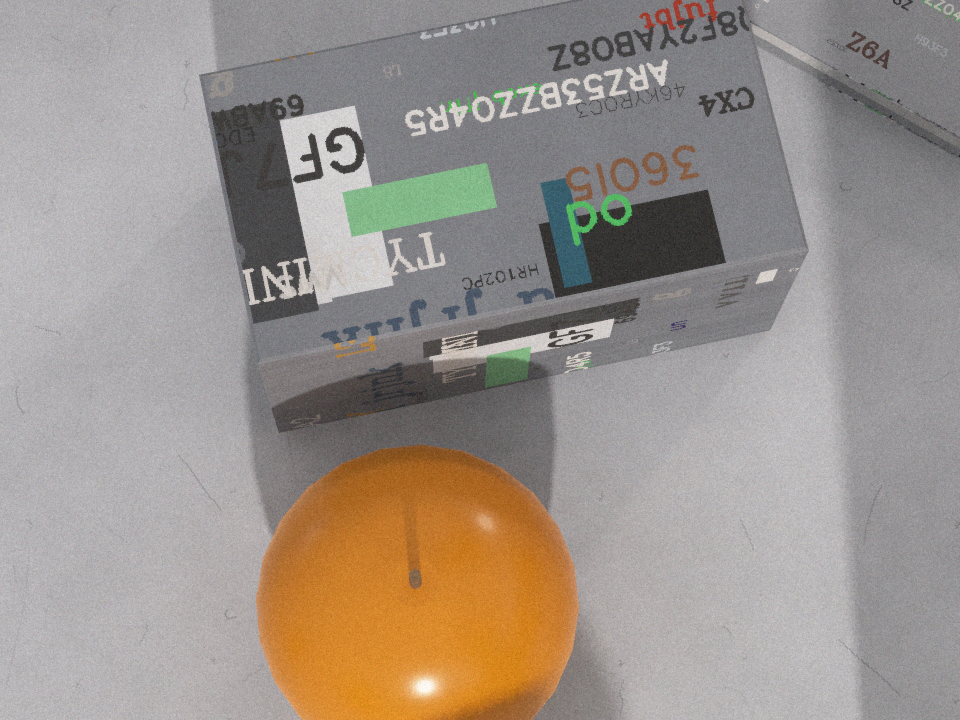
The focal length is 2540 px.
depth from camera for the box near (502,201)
~0.542 metres
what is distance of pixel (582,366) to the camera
~0.601 metres
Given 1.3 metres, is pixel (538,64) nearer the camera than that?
yep
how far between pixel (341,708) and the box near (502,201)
~0.112 metres
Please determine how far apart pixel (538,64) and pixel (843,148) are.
~0.104 metres
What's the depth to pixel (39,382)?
~0.603 metres
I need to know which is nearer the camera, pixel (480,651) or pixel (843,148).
pixel (480,651)
